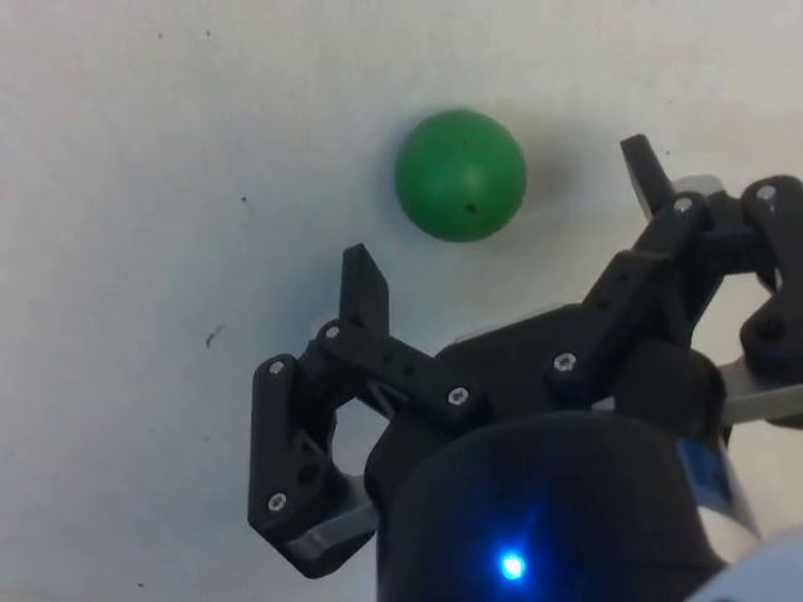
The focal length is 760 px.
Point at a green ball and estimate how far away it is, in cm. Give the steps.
Pixel: (461, 176)
Edge pixels: (394, 175), (526, 175)
Size in pixels = 526 − 394 = 132 px
Actual size ≈ 4.4 cm
Distance from the camera = focal length × actual size ÷ size in pixels = 760 × 4.4 ÷ 132 = 25.3 cm
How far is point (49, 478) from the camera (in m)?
0.394
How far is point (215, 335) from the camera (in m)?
0.332
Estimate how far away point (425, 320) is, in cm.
32.8
